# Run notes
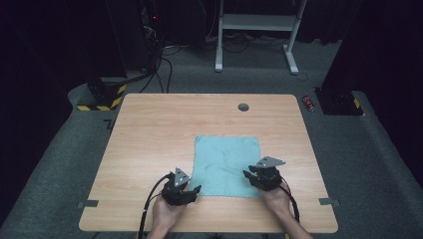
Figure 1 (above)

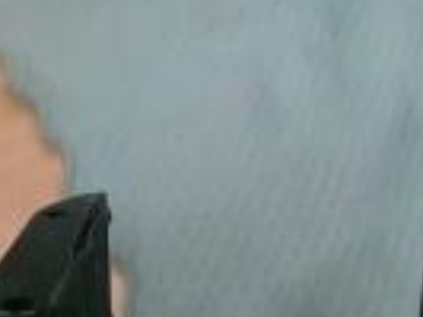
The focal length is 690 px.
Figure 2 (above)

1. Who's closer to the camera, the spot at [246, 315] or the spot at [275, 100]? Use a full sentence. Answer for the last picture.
The nearer to the camera, of the spot at [246, 315] and the spot at [275, 100], is the spot at [246, 315].
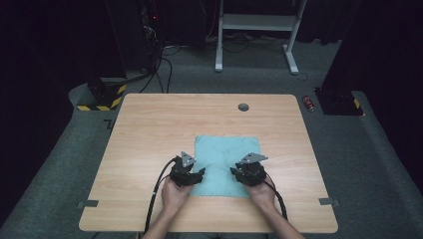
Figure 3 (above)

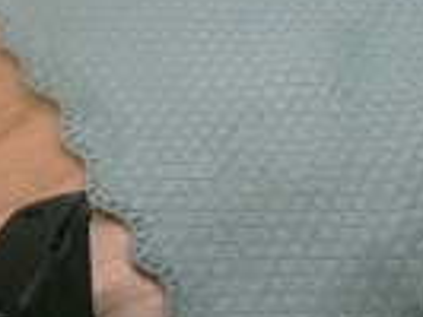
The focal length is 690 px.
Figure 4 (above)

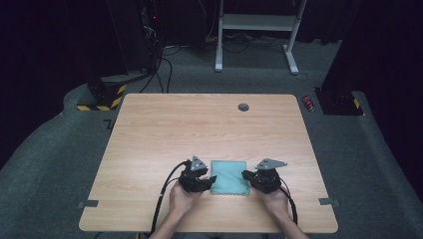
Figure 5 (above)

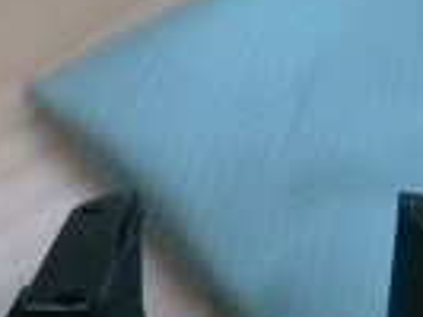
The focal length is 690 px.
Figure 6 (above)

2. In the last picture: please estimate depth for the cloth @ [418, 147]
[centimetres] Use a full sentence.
Along the camera's viewing axis, the cloth @ [418, 147] is 14.9 centimetres out.
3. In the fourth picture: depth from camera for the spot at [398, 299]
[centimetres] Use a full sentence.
The spot at [398, 299] has a depth from the camera of 9.8 centimetres.
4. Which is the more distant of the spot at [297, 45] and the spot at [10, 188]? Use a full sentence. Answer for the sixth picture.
Between the spot at [10, 188] and the spot at [297, 45], the one that lies farther from the camera is the spot at [297, 45].
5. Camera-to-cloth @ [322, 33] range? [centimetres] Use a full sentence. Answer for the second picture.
The cloth @ [322, 33] appears at a camera distance of 16.0 centimetres.
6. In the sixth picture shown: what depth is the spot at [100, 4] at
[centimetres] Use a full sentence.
The spot at [100, 4] appears at a camera distance of 16.9 centimetres.
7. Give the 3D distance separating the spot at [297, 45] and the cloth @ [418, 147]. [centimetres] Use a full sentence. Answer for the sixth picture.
Going straight from the spot at [297, 45] to the cloth @ [418, 147] covers 3.6 centimetres.
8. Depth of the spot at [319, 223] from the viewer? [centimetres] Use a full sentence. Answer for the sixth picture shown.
In camera coordinates, the spot at [319, 223] has a depth of 13.3 centimetres.
